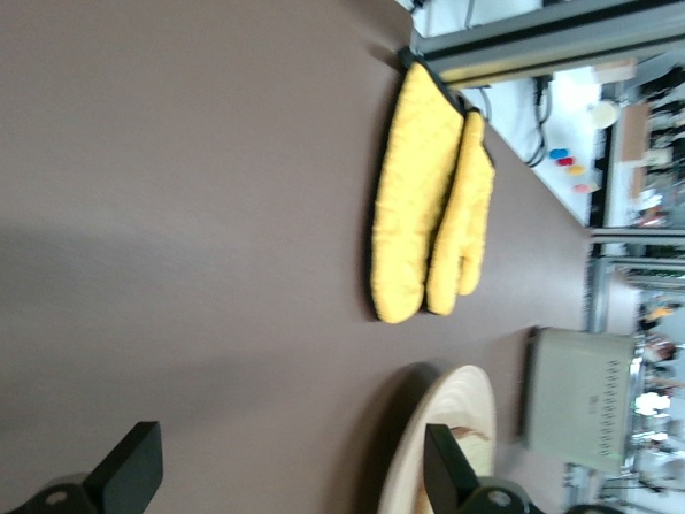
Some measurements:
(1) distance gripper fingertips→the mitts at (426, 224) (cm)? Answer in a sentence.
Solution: The Euclidean distance from the gripper fingertips to the mitts at (426, 224) is 32 cm.
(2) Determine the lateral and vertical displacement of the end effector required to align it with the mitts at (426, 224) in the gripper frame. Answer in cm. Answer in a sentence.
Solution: It's 11 cm right and 9 cm up in the gripper's frame.
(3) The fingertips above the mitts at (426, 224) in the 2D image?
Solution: No.
